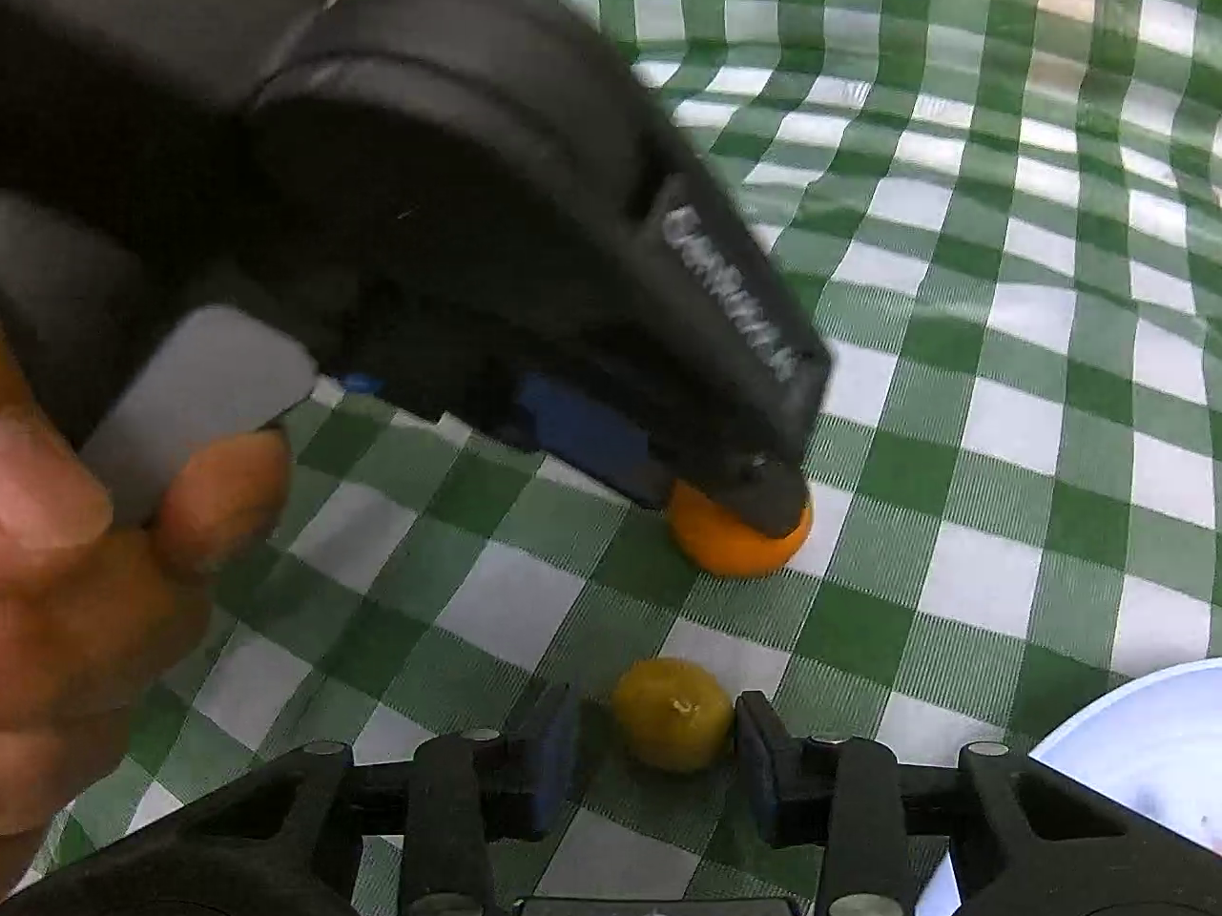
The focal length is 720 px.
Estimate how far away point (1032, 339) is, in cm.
23.3
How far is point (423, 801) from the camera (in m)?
0.08
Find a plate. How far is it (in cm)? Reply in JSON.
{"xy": [1152, 748], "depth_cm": 14.5}
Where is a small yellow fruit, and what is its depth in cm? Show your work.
Location: (671, 709)
Edge pixels: (652, 766), (687, 661)
Size in pixels = sqrt((687 - 652)^2 + (766 - 661)^2) = 111 px
Real size: about 2.6 cm
Distance = focal length * real size / size in pixels = 720 * 2.6 / 111 = 16.9 cm
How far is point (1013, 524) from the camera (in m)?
0.20
